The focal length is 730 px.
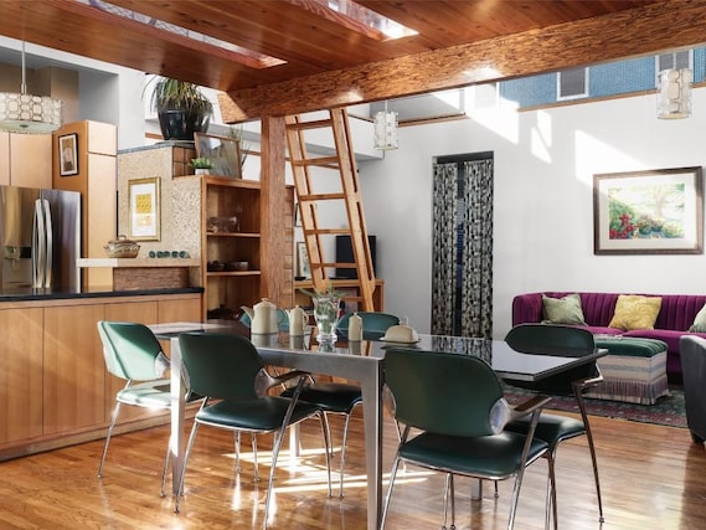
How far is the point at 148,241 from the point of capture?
19.9 ft

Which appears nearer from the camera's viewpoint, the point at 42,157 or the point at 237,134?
the point at 237,134

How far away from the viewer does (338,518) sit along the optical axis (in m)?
3.41

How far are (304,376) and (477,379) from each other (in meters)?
1.07

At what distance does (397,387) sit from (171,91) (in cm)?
391

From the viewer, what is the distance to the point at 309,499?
12.1ft

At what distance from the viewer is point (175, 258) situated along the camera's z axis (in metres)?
5.54

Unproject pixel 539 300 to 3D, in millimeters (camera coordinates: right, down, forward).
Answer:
(2193, 424, 8654)

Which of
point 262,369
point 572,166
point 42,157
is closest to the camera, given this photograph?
point 262,369

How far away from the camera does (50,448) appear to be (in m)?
4.59

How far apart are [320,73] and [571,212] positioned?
5.01m

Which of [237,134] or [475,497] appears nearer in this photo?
[475,497]

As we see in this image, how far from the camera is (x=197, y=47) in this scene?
4467 mm

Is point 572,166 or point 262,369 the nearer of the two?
point 262,369

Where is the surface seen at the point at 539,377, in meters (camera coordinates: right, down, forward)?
(0.69, 0.42, 2.73)

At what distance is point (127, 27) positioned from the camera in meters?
4.11

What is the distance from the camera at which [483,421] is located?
2620 mm

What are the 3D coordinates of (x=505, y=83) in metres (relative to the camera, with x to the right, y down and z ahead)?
(2.00, -2.37, 9.61)

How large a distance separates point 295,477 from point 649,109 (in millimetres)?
6525

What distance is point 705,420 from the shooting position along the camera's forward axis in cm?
449

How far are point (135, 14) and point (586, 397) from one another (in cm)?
480

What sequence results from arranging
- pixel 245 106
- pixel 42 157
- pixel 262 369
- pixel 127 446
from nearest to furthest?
pixel 262 369 → pixel 127 446 → pixel 245 106 → pixel 42 157

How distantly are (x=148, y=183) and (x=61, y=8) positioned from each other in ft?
7.74
